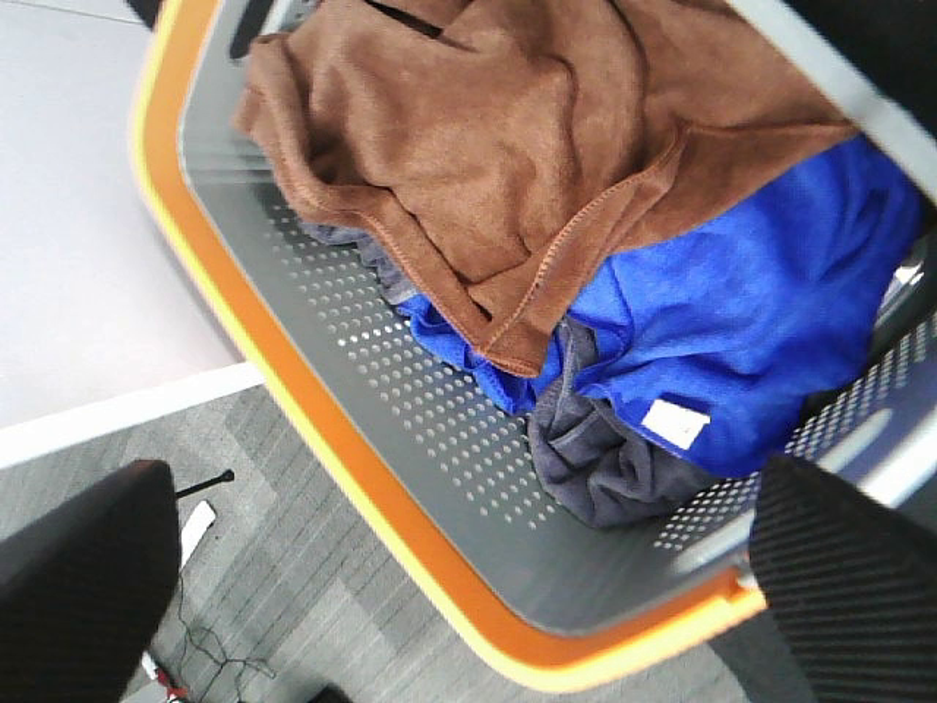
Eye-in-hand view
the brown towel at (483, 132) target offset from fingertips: Right 15 millimetres, up 26 millimetres, forward 318 millimetres.
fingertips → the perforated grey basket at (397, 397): 301 millimetres.
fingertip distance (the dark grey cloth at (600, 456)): 313 millimetres.
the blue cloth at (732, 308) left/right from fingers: Right 136 millimetres.
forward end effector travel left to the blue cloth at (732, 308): 234 millimetres.
